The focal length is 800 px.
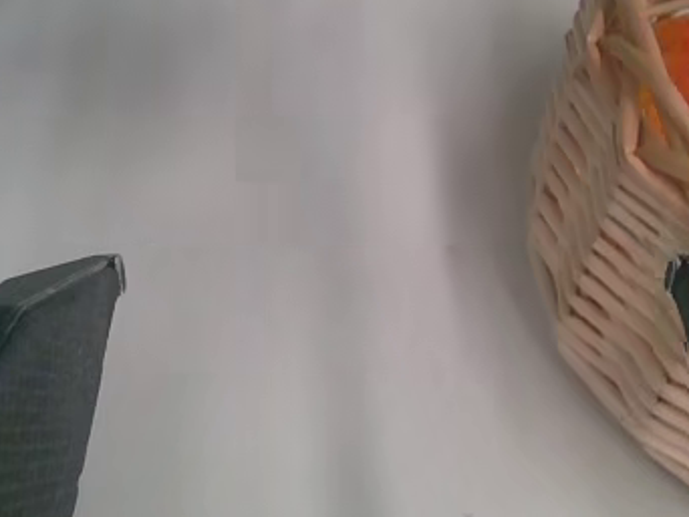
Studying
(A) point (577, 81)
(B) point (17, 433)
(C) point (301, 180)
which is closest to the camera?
(B) point (17, 433)

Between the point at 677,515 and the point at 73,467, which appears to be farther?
the point at 677,515

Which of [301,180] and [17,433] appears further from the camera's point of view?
[301,180]

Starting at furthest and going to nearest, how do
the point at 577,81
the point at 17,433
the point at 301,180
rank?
the point at 301,180
the point at 577,81
the point at 17,433

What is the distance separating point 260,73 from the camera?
1.051 ft

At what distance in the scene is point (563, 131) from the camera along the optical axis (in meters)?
0.215

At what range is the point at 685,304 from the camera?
101 millimetres

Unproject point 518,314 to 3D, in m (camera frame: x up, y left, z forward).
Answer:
(-0.018, -0.056, 0.257)

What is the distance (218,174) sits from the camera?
293 millimetres

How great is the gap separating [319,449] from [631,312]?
98mm

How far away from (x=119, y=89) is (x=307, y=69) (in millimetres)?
75

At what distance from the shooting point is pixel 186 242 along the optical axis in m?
0.277

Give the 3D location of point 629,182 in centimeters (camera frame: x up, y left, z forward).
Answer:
(1.7, -6.2, 17.2)

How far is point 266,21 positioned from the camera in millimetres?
337

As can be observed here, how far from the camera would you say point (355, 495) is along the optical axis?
23.0 centimetres

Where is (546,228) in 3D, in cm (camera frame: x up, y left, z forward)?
(0.9, -6.0, 23.5)

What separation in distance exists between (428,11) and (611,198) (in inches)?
7.41

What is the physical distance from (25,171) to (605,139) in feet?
0.688

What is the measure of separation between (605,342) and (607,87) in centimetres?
7.3

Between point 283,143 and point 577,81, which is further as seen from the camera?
point 283,143

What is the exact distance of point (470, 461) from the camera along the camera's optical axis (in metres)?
0.233

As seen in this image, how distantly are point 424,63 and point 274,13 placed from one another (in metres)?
0.070

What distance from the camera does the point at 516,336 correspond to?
253mm
